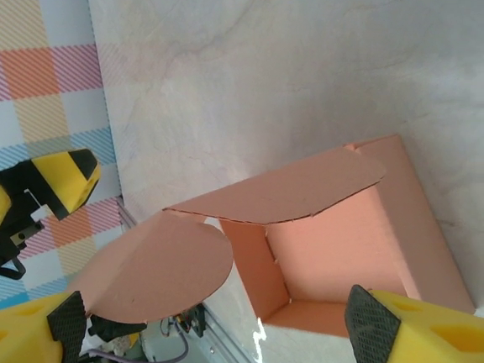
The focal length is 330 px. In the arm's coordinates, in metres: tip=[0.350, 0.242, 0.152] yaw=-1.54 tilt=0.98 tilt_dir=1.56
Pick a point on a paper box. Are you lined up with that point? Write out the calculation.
Paper box: pixel (331, 222)
Going straight down, the gripper lands at: (452, 185)
Error right in the image: about -0.065 m
Error up in the image: about -0.052 m
Image right, in the arm's axes = (cos(yaw), sin(yaw)) = (cos(-1.54), sin(-1.54)) = (0.031, -1.000)
Image up, in the arm's axes = (-sin(yaw), cos(yaw)) = (1.000, 0.031)
Move = error right * image right + error up * image up = -0.065 * (0.031, -1.000) + (-0.052) * (1.000, 0.031) = (-0.054, 0.063) m
Goal = tip + move = (0.350, 0.242) + (-0.054, 0.063) = (0.296, 0.305) m
Length of the move = sqrt((-0.054)^2 + 0.063^2) = 0.083 m
Lined up (within 0.02 m)? 0.083 >= 0.02, so no
